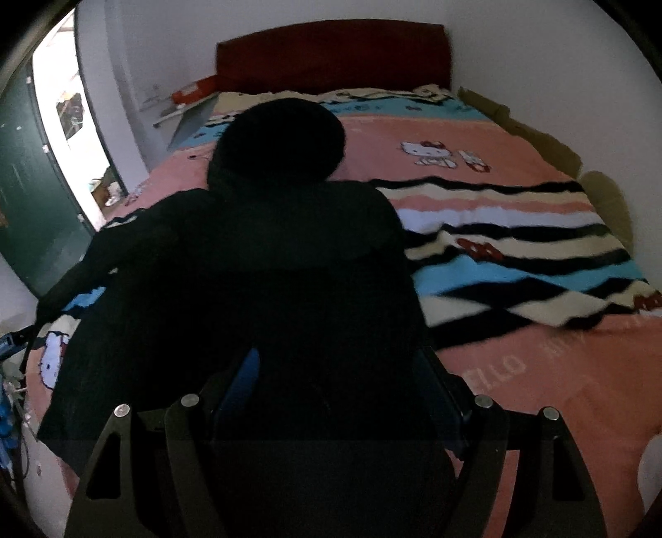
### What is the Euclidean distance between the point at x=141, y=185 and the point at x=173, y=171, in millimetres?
163 millimetres

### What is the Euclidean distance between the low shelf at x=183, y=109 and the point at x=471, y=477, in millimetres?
1651 millimetres

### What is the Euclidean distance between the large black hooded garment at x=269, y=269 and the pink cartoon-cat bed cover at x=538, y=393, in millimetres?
332 millimetres

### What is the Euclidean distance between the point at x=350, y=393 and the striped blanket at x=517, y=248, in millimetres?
362 millimetres

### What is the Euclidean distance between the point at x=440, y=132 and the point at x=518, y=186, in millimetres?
401 millimetres

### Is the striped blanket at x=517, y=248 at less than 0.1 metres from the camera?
no

